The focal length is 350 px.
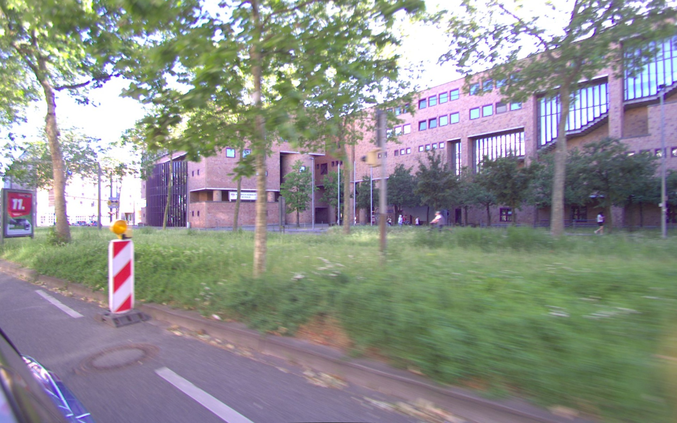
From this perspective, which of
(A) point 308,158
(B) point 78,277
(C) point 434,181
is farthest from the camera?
(A) point 308,158

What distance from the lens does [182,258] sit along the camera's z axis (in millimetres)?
7816

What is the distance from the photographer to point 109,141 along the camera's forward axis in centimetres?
3848

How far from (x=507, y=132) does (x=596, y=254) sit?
132 ft

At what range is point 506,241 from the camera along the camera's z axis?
1287 cm

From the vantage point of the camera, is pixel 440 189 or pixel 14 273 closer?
pixel 14 273

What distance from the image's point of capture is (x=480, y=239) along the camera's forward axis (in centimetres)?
1329

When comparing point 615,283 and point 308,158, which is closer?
point 615,283

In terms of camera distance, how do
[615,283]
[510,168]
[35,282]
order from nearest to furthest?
[615,283] → [35,282] → [510,168]

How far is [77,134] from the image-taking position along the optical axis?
48.9 metres

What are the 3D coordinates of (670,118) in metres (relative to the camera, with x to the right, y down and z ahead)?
(32.41, -8.60, 33.77)

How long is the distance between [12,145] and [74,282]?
1771 centimetres

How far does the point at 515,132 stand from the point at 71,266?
49.1 metres

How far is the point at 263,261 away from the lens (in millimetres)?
8627

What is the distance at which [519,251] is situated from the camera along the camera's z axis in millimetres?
11911

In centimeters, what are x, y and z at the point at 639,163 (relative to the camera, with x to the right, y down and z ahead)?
(1755, -265, 2020)

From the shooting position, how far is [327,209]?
7696 cm

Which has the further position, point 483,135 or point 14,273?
point 483,135

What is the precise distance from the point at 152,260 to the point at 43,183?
181ft

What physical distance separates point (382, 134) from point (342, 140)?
1255 cm

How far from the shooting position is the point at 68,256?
347 inches

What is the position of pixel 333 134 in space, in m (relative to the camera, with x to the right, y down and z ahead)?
(0.00, -1.11, 5.30)

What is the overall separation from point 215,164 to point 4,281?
49771 millimetres
